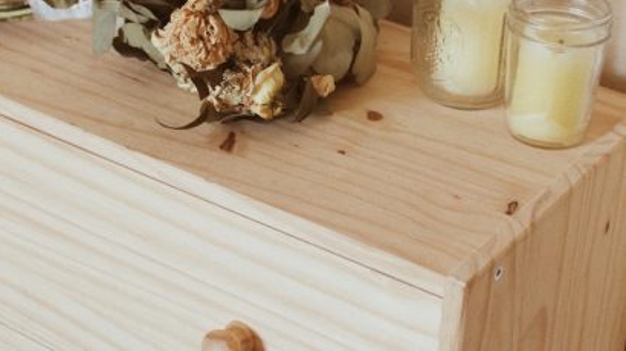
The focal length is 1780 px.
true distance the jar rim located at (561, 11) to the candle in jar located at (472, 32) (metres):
0.06
